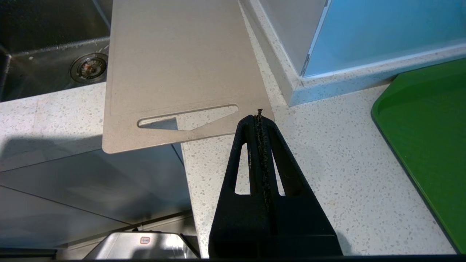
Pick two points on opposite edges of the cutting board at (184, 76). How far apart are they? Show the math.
Real span ≈ 25.5 cm
Opposite edges: (107, 76), (261, 76)
Span in the image = 261 - 107 = 154 px
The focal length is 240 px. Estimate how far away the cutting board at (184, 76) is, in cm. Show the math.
Depth = focal length · real span / span in the image = 240 · 25.5 / 154 = 39.7 cm
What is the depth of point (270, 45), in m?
0.353
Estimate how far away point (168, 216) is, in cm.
98.7
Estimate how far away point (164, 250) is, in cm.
85.6
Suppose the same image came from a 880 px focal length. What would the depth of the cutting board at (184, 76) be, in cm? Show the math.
Depth = focal length · real span / span in the image = 880 · 25.5 / 154 = 145.7 cm
